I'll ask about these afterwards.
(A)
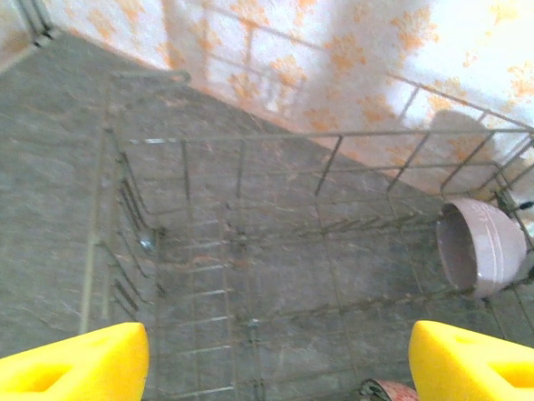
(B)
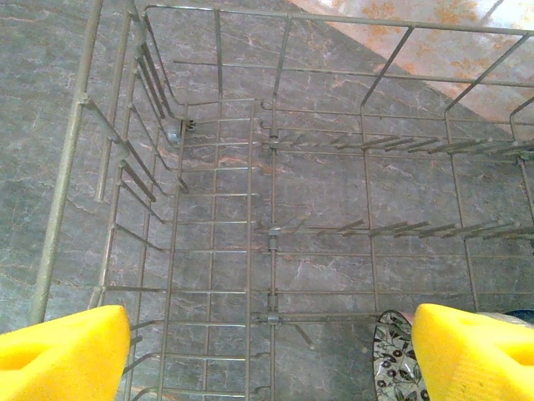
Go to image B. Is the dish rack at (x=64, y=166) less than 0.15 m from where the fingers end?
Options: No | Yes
Yes
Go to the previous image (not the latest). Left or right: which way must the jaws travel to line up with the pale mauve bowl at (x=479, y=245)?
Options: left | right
right
